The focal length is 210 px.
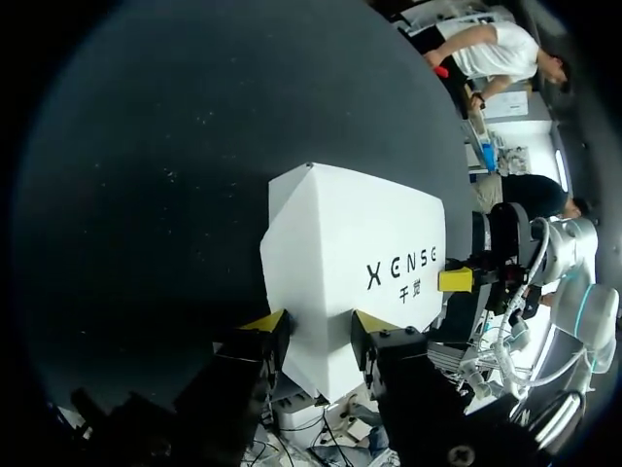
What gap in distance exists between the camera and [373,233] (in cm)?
12.5

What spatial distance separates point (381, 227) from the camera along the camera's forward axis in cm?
13.0

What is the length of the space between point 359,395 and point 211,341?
75.05 inches

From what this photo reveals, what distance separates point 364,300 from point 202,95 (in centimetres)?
16.8

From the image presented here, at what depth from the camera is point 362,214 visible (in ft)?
0.387

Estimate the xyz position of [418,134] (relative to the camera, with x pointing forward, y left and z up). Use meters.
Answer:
(0.266, -0.156, 0.167)

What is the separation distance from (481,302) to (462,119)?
1.156 meters

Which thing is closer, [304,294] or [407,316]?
[304,294]

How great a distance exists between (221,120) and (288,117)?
0.166 feet

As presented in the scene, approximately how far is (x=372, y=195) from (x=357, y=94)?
13.9cm

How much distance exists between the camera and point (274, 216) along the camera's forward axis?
4.56 inches

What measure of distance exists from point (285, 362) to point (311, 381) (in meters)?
0.024

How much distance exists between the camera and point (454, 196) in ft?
1.245

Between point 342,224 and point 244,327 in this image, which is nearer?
point 244,327

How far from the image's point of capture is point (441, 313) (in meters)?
1.082

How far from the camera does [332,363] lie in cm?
10.4

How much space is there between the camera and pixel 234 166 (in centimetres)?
11.0

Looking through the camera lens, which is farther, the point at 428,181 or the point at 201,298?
the point at 428,181

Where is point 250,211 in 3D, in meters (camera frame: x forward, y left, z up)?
(0.118, 0.042, 0.017)

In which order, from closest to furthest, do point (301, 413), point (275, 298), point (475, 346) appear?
point (275, 298) < point (301, 413) < point (475, 346)

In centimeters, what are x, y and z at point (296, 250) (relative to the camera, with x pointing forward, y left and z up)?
(10.6, 1.2, -0.5)

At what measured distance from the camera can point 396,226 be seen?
0.143 metres

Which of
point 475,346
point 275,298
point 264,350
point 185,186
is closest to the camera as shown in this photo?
point 264,350
